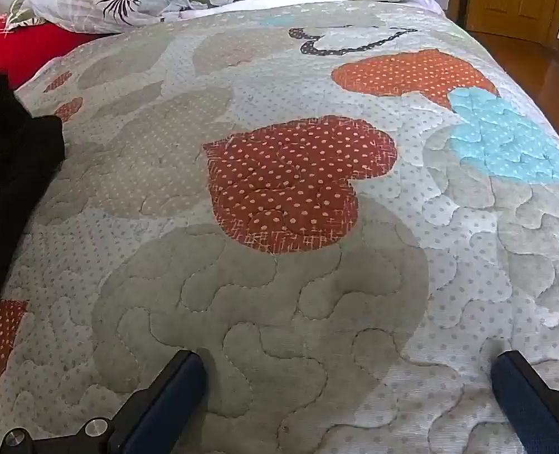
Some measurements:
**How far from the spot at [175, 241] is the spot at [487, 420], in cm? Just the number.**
13.4

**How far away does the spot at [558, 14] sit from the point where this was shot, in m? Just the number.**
1.657

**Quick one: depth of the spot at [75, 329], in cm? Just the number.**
12.2

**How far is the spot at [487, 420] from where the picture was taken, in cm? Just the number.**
7.6

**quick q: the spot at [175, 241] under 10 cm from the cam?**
No.

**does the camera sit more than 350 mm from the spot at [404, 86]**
No.

